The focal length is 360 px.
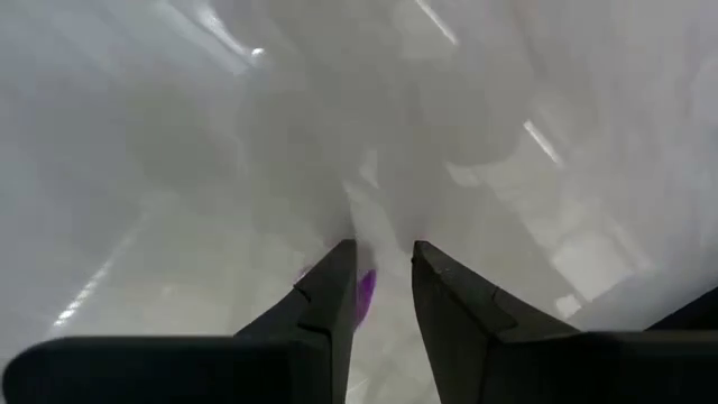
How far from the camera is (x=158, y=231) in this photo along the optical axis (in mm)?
100

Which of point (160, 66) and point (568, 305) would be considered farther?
point (568, 305)

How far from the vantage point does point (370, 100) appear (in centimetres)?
8.7

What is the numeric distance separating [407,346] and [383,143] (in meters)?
0.082

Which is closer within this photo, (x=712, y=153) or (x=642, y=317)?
(x=712, y=153)

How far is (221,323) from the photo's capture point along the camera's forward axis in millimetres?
120

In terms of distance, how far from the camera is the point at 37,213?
9.3 centimetres

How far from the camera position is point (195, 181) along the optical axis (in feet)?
0.306

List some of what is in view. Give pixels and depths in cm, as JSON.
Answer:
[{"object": "small purple trinket", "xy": [366, 290], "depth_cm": 11.9}]

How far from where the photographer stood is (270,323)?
0.201 ft

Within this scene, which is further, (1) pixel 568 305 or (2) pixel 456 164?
(1) pixel 568 305

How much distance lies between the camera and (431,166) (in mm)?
99

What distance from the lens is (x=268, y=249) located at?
107mm

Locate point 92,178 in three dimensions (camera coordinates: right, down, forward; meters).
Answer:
(-0.066, -0.005, 0.090)

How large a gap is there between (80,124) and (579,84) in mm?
121

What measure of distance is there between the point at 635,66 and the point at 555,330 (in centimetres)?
7.3

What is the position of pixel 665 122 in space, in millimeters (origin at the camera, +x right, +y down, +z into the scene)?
(85, -21, 100)
